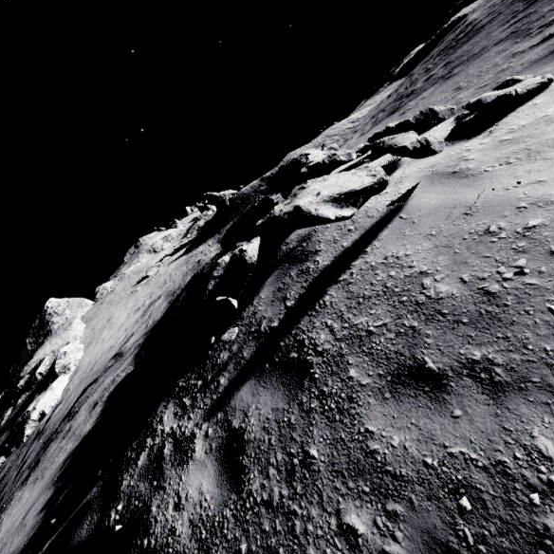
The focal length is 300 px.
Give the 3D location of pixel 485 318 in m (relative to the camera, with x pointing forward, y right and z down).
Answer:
(2.30, 1.54, 0.30)

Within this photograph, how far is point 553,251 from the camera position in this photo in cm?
228

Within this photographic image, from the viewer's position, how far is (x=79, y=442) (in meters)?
7.06

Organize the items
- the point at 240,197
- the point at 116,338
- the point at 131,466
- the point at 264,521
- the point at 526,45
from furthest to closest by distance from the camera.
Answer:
the point at 240,197 → the point at 116,338 → the point at 526,45 → the point at 131,466 → the point at 264,521

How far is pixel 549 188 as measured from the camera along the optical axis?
105 inches

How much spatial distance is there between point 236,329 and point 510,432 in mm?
1806

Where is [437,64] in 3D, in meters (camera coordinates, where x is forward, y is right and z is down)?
(14.30, 7.49, -9.92)

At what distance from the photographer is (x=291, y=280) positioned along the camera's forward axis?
4.67 metres

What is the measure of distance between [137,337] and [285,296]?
688 inches

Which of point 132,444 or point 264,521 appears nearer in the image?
point 264,521

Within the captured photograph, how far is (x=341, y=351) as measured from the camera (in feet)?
9.96

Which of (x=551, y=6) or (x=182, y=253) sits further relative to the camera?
(x=182, y=253)

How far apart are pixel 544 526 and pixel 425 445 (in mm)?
625

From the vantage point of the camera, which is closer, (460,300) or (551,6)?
(460,300)

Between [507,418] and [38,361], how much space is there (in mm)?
42001

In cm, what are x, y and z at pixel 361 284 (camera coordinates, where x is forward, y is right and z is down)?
(347, 96, 8)

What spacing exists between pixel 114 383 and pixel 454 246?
9.89 metres

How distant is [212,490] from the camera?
2973 mm

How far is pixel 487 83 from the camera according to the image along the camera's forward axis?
262 inches

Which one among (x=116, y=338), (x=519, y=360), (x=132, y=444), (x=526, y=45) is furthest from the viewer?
(x=116, y=338)

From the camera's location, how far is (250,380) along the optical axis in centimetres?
371

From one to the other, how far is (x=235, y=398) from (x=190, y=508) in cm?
112

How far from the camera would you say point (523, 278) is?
2.30 meters
